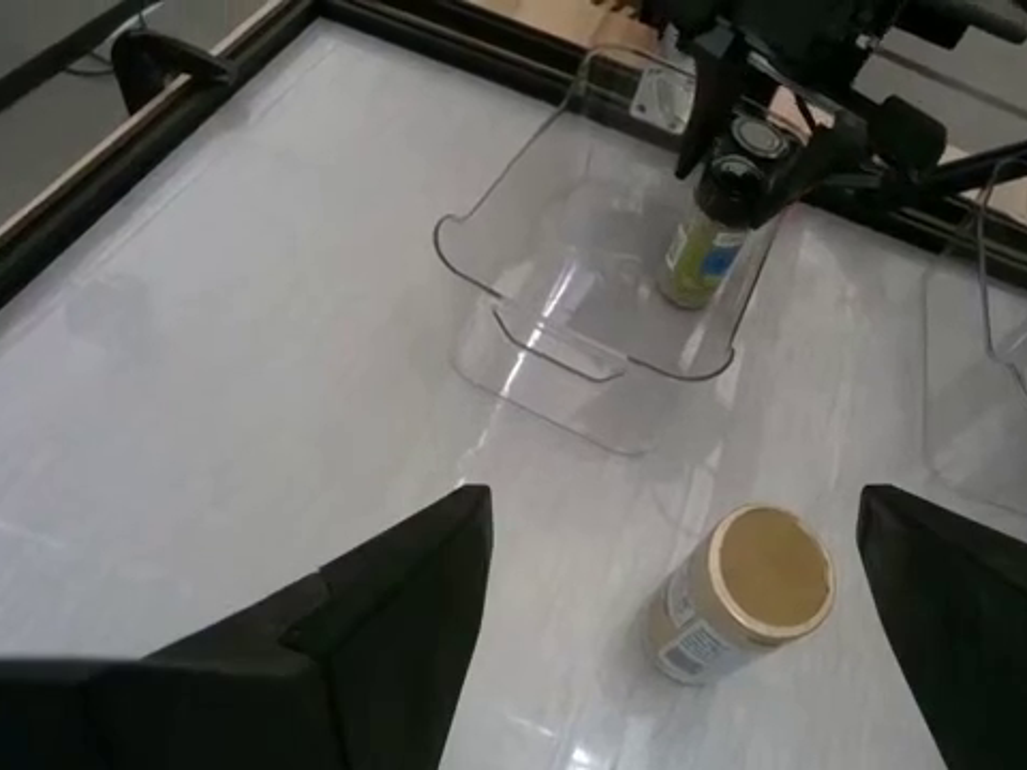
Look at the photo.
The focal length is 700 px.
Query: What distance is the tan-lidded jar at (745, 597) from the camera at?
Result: About 28.8 centimeters.
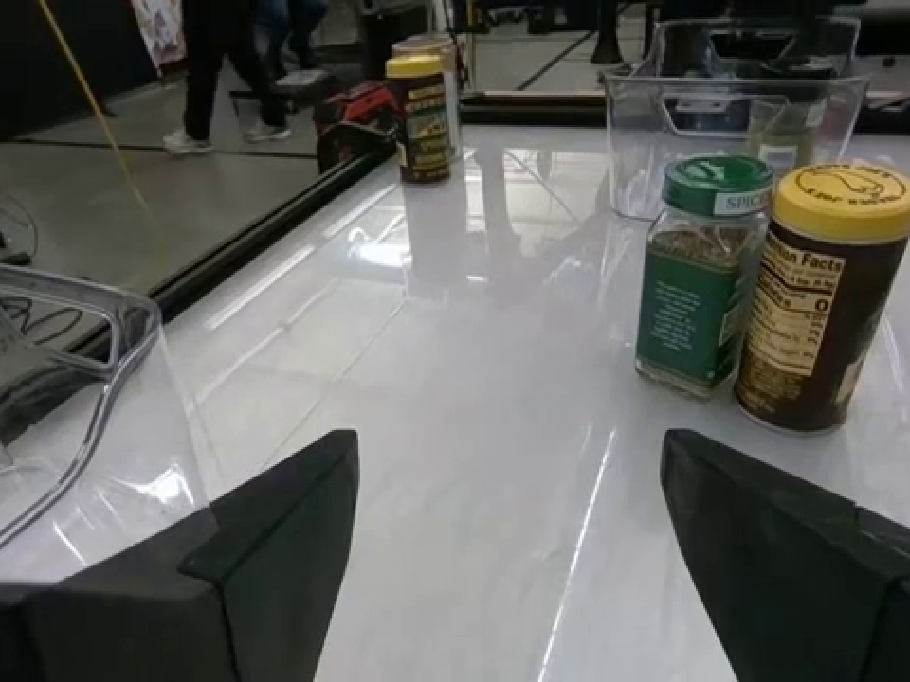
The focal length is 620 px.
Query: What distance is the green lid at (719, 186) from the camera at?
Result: About 24.5 centimeters.
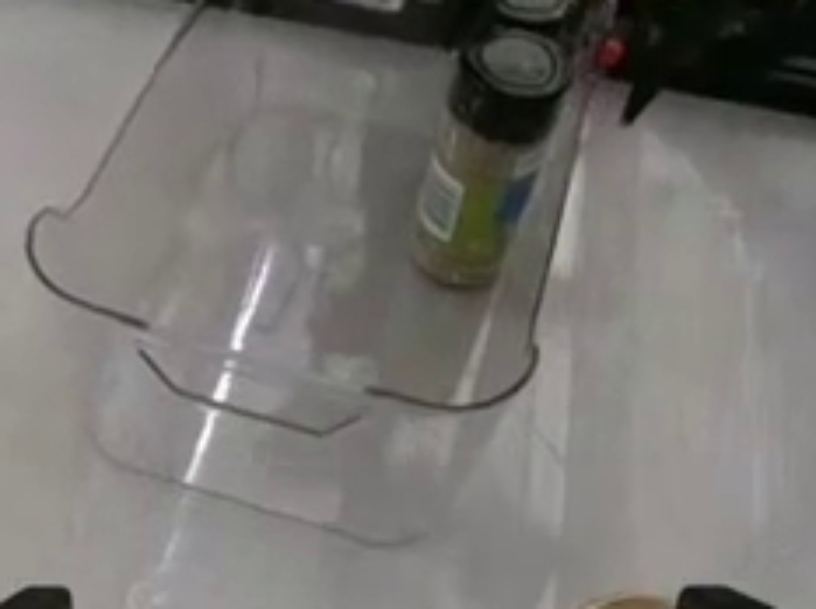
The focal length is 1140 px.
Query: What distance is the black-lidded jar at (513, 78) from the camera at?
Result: About 42.9 centimeters.
